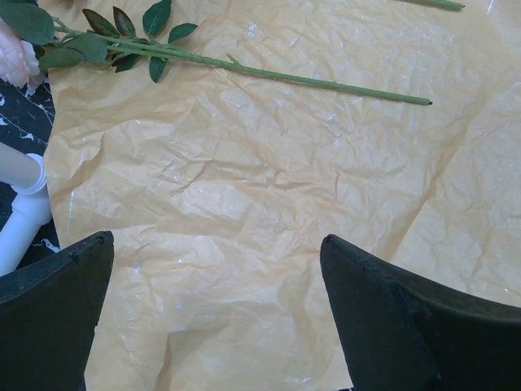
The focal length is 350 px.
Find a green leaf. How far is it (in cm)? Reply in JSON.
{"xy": [182, 30], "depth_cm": 32.1}
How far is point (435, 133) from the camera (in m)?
0.311
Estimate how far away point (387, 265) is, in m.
0.104
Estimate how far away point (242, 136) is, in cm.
31.1
